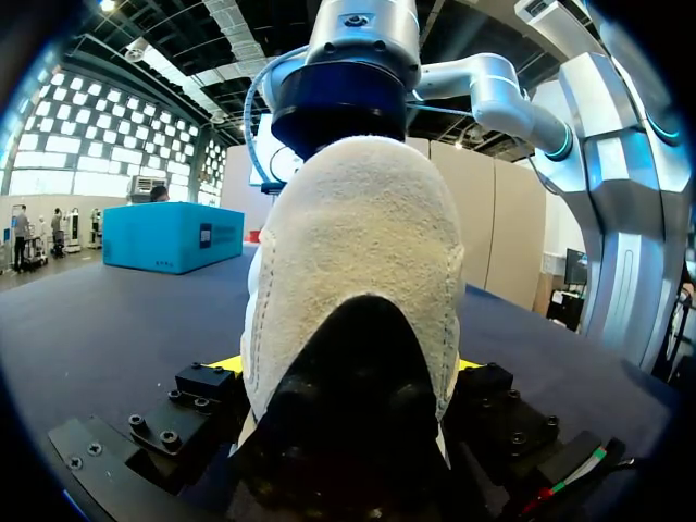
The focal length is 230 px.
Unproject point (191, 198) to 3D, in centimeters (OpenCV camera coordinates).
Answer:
(-400.8, -177.0, 483.1)

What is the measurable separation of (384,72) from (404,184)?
0.072 metres

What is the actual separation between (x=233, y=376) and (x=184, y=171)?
6.633 m

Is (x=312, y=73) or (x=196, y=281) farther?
(x=196, y=281)

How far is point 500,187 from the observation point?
2021 mm

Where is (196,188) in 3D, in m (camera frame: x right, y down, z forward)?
(-3.935, -2.046, 4.877)

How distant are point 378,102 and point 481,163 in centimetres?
262.2

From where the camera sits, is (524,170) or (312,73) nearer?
(312,73)

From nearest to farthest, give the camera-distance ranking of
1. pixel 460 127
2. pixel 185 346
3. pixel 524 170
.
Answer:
pixel 185 346
pixel 524 170
pixel 460 127

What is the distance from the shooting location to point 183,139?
4259 millimetres

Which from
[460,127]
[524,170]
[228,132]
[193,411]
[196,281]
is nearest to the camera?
[193,411]

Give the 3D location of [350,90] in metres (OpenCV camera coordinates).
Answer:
(0.002, -0.073, 0.075)

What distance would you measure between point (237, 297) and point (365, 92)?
28.7 cm

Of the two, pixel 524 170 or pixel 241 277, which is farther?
pixel 524 170

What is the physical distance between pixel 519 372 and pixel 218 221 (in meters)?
0.627

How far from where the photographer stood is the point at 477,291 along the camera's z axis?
43.6 centimetres

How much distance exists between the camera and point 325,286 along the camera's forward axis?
58 mm

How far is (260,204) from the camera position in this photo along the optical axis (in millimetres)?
2028

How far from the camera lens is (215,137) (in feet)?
16.577

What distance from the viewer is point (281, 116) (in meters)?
0.083

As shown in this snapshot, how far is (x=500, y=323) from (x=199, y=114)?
22.529ft

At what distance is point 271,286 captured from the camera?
6.0 centimetres

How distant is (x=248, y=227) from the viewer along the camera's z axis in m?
2.044
